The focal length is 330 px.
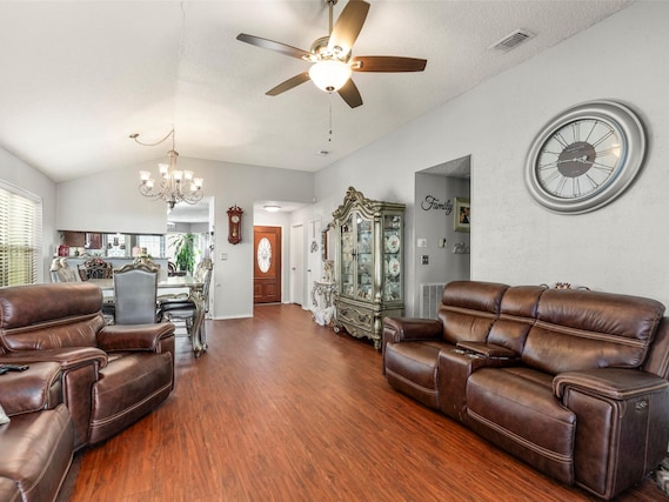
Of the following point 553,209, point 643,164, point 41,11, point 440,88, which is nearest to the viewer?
point 41,11

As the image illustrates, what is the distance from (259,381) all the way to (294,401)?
60 centimetres

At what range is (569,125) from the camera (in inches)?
114

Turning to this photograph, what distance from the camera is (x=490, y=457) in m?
2.19

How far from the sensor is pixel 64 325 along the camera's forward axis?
2655 mm

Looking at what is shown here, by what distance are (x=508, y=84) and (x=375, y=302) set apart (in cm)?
288

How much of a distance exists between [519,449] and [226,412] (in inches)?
82.7

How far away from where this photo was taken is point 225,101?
3850 millimetres

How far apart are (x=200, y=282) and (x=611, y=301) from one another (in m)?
4.10

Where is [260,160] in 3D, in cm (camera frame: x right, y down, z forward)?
(-143, -173, 634)

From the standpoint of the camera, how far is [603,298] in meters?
2.34

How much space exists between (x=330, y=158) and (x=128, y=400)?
5004 millimetres

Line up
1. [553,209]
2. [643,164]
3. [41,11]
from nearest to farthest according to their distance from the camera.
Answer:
1. [41,11]
2. [643,164]
3. [553,209]

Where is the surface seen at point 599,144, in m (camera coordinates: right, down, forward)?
(2.06, -0.83, 2.70)

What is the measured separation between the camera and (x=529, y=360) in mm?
2591

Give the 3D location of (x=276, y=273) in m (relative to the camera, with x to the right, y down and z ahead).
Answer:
(-1.51, 0.58, 8.63)

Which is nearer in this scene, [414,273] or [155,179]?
[414,273]

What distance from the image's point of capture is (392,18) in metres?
2.55

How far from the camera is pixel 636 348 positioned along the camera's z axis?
211 cm

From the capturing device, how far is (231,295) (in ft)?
21.4

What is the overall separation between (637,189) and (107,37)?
4.04 meters

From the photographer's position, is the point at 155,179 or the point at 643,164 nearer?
the point at 643,164

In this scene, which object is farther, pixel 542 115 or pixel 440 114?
pixel 440 114
